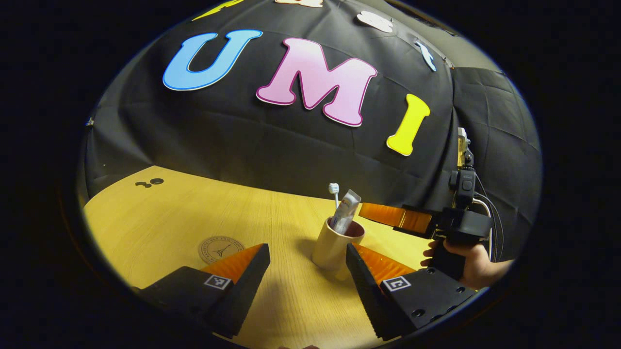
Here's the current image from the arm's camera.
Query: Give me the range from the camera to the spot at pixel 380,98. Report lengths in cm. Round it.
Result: 46 cm
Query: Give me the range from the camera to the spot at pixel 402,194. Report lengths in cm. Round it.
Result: 70 cm
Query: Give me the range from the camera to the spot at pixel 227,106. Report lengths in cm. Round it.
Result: 37 cm
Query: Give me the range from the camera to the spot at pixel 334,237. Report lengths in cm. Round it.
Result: 24 cm
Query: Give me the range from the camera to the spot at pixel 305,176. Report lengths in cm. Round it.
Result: 55 cm
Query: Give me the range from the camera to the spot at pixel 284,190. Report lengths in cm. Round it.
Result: 56 cm
